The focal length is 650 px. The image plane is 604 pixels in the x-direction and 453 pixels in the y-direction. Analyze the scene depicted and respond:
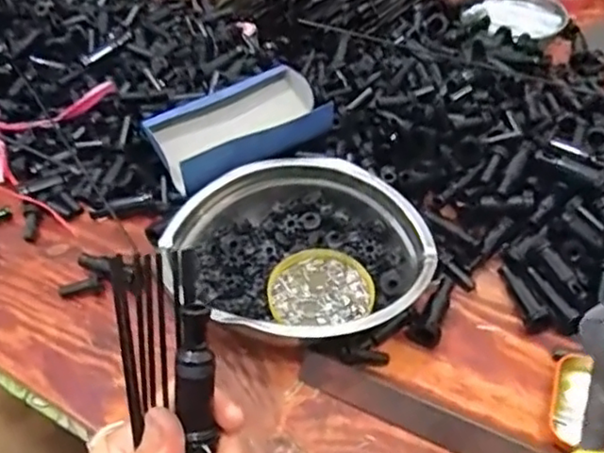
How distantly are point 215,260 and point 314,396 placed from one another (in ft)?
0.49

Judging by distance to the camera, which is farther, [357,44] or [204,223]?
[357,44]

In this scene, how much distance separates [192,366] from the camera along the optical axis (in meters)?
0.28

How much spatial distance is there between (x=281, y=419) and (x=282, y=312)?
84 mm

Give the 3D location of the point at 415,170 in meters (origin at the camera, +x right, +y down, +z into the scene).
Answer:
(0.110, -0.054, 0.639)

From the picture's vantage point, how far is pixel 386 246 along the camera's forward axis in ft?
1.85

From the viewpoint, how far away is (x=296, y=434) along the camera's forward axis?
1.558 feet

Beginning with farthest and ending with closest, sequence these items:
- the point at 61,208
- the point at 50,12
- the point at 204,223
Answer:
the point at 50,12 > the point at 61,208 > the point at 204,223

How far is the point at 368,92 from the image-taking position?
666 millimetres

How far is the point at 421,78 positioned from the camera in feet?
2.24

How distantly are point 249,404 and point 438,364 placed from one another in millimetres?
154

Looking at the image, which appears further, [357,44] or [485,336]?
[357,44]

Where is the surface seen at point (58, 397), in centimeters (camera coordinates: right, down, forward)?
(-20.0, 14.0, 51.9)

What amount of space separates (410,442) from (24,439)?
2.408 feet

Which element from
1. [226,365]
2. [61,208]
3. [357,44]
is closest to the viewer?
[226,365]

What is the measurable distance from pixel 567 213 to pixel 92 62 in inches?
21.26

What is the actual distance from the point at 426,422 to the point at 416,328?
77 millimetres

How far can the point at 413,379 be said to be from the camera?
0.51 metres

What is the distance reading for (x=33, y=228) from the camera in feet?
2.11

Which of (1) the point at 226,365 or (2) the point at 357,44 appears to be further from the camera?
(2) the point at 357,44

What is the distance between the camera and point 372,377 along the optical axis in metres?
0.49

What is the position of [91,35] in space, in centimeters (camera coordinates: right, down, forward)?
(-27.6, -24.9, 85.0)

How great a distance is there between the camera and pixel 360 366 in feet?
1.65
